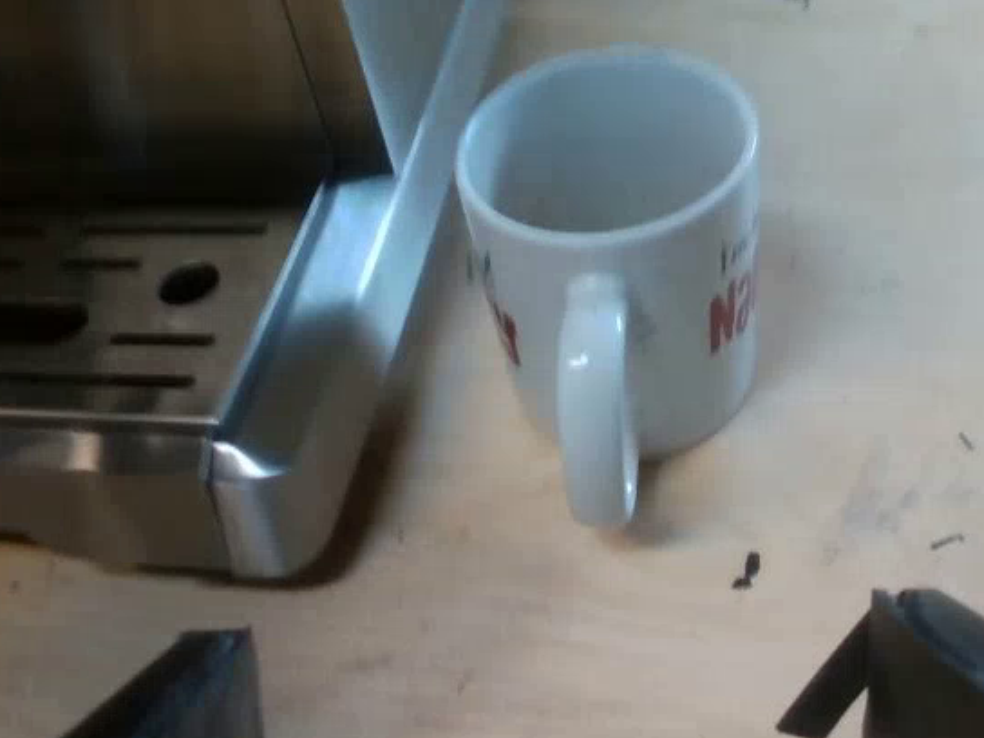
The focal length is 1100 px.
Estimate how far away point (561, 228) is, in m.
0.348
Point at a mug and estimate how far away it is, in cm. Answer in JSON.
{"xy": [614, 237], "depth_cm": 27.3}
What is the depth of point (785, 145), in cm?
42.6
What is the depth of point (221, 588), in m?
0.335
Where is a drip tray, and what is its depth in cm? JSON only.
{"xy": [107, 330], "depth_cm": 33.0}
